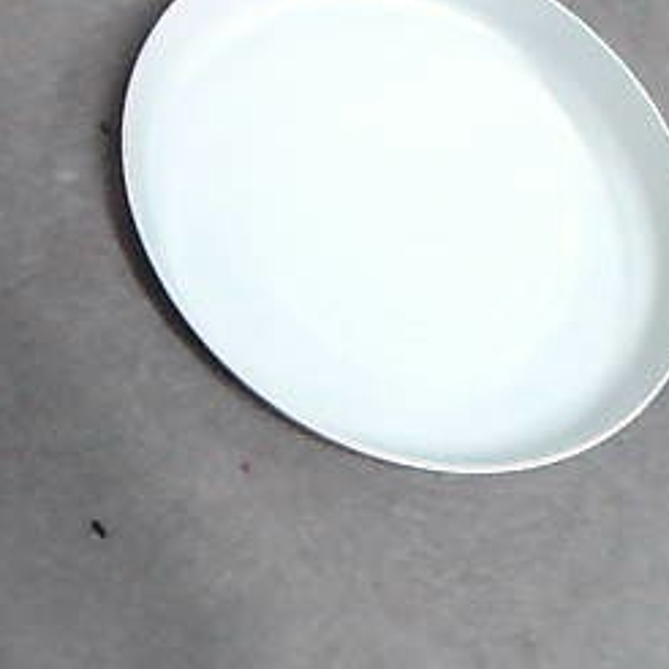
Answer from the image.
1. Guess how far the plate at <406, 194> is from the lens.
I'd say 39.2 centimeters.
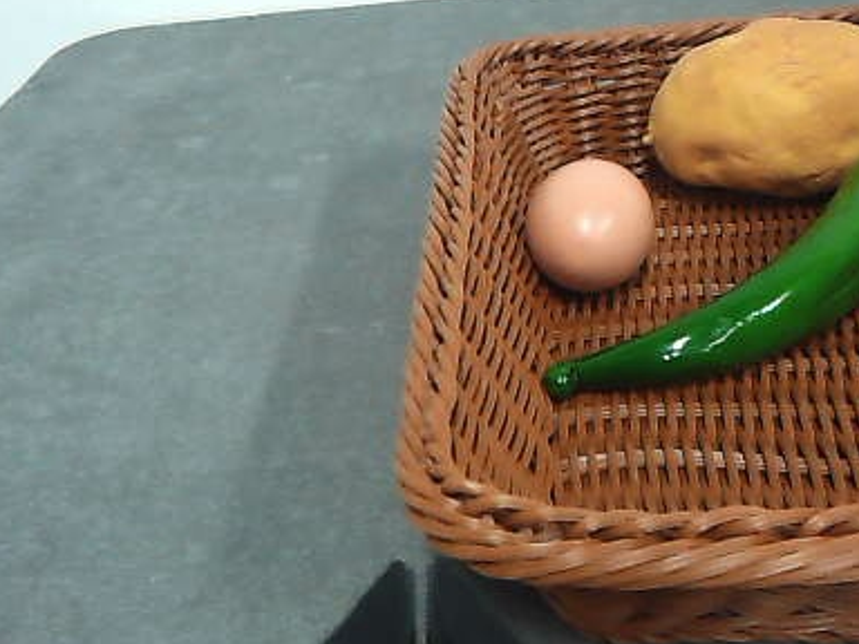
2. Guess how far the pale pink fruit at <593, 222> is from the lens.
I'd say 33.0 centimeters.
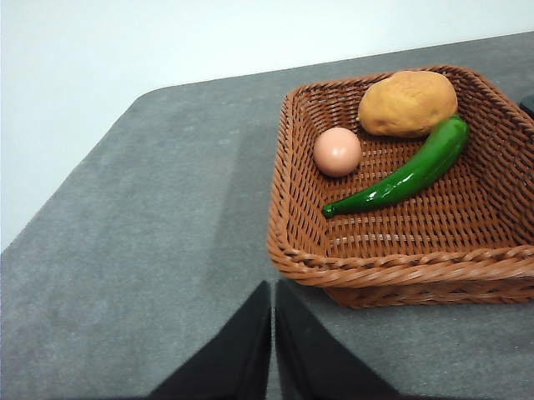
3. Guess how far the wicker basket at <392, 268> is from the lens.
I'd say 19.4 centimeters.
